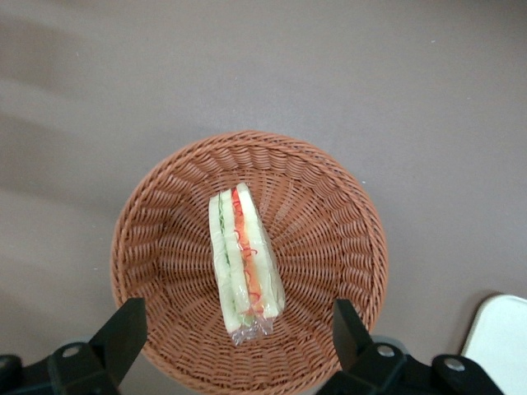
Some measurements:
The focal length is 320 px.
Prompt: Up or down in the image: which way must the sandwich @ (244, 259) move to reach the tray @ (502, 337)?
Response: down

Prompt: In the camera view, which way is the tray @ (502, 337) from the basket @ (329, 222): left or right?
Response: right

Prompt: Going by the image alone, is the sandwich @ (244, 259) on the right or the left of the basket @ (329, 222)?
Response: left

